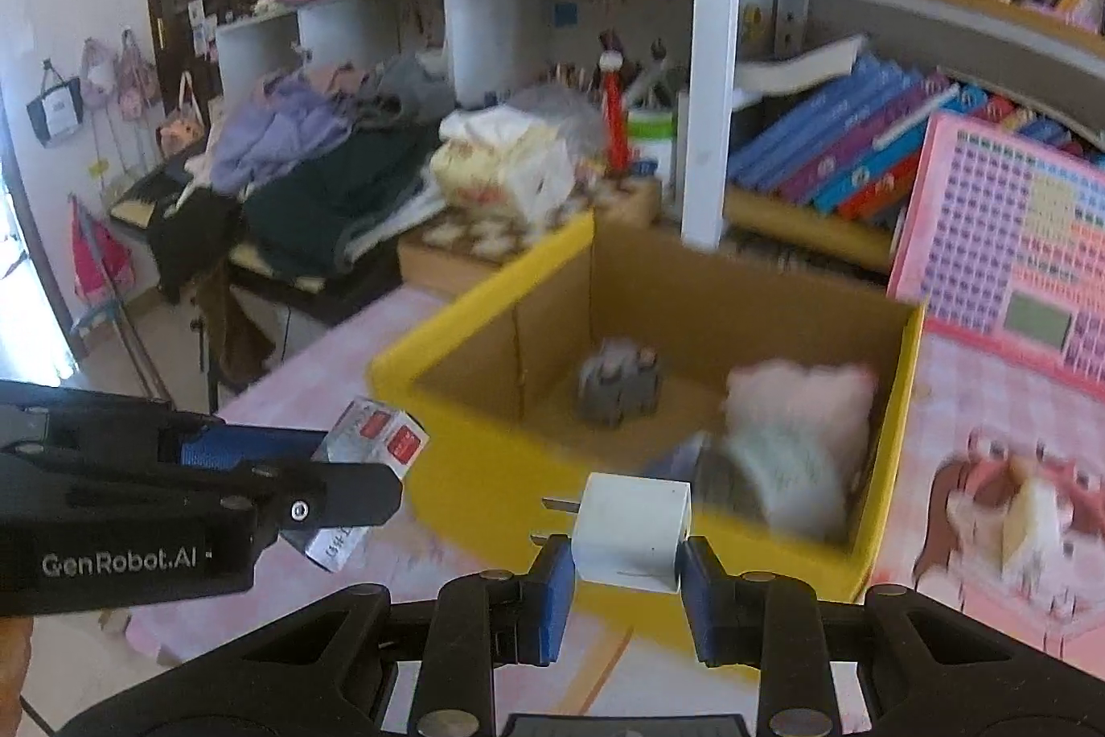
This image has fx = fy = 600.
Looking at the pink calculator board and the yellow cardboard box, the one further back is the pink calculator board.
The estimated width of the grey toy is 59 mm.
Depth-wise, of the white plug adapter and the pink plush, the nearer is the white plug adapter.
